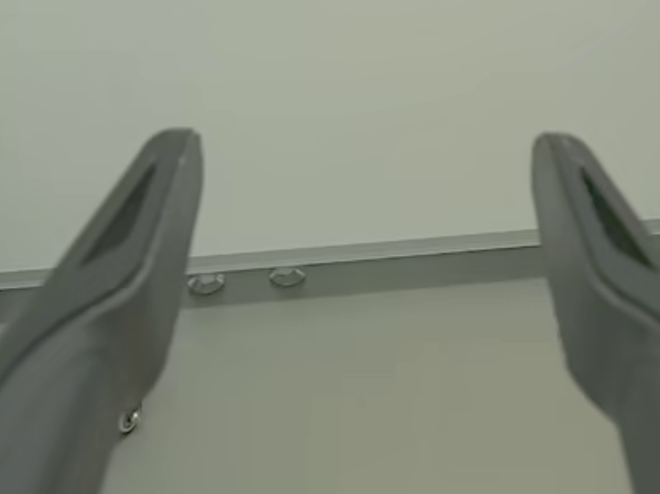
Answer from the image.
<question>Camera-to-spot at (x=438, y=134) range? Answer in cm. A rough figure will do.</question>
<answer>74 centimeters</answer>
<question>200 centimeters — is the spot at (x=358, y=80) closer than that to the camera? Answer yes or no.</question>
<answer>yes</answer>
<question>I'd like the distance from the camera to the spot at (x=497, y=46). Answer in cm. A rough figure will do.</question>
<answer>69 centimeters</answer>
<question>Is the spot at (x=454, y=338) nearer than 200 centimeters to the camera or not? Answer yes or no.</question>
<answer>yes</answer>
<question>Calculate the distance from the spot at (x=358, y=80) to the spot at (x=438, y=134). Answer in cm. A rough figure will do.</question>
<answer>9 centimeters</answer>
